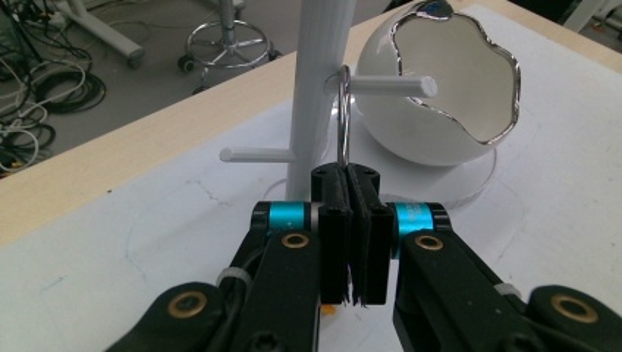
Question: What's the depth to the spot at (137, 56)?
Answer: It's about 126.8 centimetres away.

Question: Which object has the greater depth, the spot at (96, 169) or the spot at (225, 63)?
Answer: The spot at (225, 63), by depth.

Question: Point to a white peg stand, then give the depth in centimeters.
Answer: (319, 81), 13.8 centimetres

